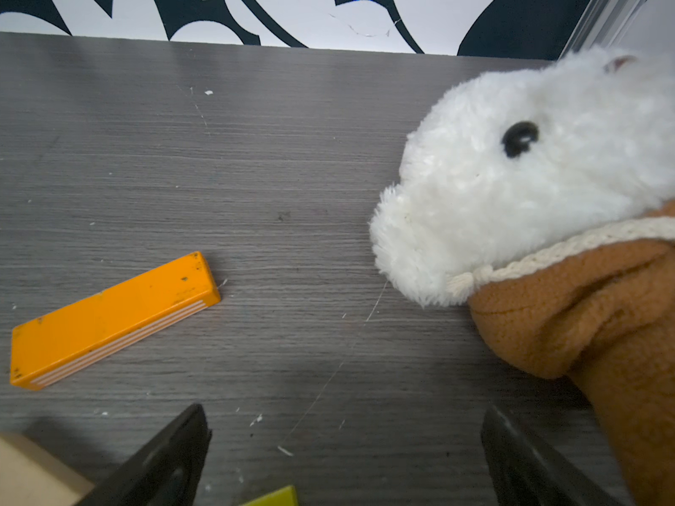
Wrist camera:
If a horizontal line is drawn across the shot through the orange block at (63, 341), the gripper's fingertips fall below it.
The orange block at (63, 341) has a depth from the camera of 5.2 in.
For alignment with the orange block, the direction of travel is left.
